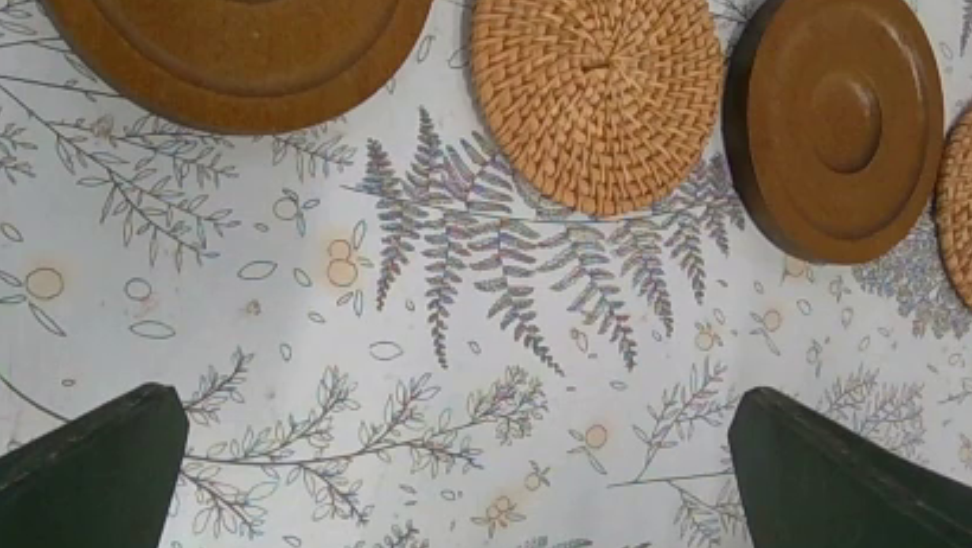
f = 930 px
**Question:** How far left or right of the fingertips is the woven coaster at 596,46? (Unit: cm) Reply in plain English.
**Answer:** Approximately 4.2 cm to the right.

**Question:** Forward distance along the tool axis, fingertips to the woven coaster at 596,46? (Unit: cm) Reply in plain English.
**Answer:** It's 16.7 cm.

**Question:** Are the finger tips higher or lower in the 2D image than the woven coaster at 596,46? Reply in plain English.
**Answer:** The finger tips are lower in the 2D image.

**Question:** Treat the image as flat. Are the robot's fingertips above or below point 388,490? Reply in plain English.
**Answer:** The robot's fingertips appear above point 388,490 in the image.

